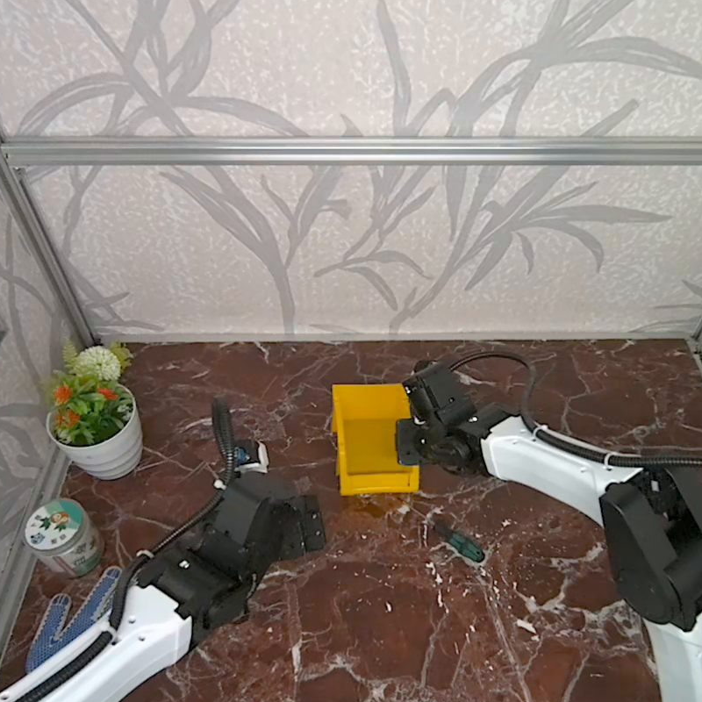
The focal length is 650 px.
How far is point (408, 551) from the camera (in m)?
0.960
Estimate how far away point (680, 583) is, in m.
0.545
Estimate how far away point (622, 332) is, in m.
1.275
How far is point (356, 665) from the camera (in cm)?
85.7
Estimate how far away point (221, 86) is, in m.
0.912
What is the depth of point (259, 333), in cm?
127.2
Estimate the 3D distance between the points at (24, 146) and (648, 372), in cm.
110.0
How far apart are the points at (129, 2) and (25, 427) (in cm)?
66.5
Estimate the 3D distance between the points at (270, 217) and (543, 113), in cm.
45.6
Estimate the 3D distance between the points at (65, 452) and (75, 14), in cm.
59.4
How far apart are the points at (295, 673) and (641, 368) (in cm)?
81.1
